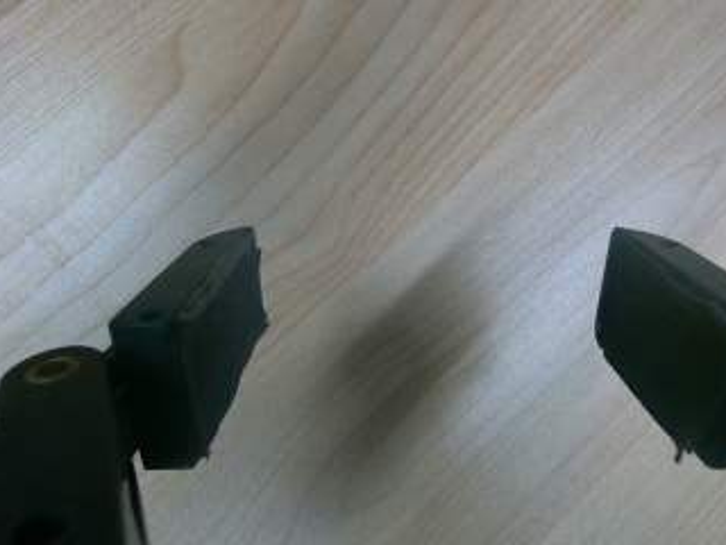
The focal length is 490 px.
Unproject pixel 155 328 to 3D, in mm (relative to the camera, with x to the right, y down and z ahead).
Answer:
(-29, 8, 71)

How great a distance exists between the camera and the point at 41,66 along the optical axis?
14.1cm

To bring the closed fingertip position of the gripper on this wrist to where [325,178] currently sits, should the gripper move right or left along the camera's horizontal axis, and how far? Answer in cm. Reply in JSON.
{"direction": "left", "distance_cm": 2.8}

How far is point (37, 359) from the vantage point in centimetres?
7.5

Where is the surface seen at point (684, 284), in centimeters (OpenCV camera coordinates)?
(5.2, 0.2, 7.6)

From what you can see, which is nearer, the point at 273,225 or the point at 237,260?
the point at 237,260

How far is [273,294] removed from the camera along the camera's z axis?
0.14 m

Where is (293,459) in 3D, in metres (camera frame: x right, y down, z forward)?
(-0.019, 0.051, 0.136)

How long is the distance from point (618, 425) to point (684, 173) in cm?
7.9

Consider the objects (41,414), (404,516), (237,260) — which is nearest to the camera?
(41,414)

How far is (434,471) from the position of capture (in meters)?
0.14

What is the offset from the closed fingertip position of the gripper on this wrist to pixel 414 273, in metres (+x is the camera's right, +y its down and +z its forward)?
(-0.003, -0.002, 0.029)

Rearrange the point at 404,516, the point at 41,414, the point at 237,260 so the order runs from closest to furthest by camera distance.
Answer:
the point at 41,414 < the point at 237,260 < the point at 404,516

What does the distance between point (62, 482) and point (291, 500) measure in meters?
0.09

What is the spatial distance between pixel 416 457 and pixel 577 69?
0.409 feet

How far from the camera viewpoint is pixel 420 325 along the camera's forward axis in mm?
139

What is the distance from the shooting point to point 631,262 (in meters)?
0.09

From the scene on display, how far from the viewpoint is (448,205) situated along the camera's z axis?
0.464ft

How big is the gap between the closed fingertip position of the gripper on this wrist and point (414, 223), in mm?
34

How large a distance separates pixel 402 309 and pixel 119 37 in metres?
0.11

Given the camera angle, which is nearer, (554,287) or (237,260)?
(237,260)

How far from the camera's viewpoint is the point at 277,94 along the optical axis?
143mm

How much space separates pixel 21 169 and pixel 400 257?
0.11m

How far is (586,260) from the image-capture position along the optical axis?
142 mm

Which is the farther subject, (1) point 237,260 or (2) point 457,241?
(2) point 457,241

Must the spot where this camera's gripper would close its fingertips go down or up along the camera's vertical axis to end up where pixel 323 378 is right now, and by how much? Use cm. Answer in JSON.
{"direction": "down", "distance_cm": 2.7}

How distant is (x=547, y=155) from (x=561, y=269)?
0.03 m
